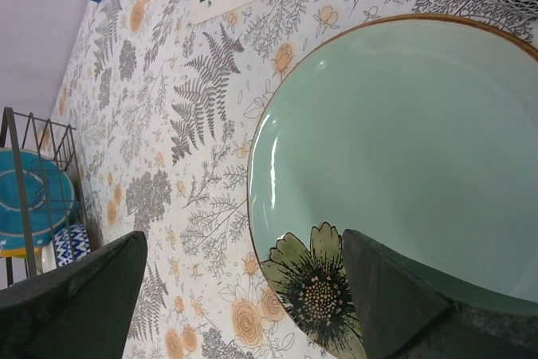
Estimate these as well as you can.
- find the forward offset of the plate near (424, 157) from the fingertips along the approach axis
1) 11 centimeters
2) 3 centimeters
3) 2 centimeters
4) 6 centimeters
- 4
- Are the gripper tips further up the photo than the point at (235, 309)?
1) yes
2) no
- 1
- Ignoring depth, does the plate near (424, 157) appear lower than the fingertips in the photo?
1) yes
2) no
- 2
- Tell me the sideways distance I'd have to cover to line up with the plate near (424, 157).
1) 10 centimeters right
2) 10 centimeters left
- 1
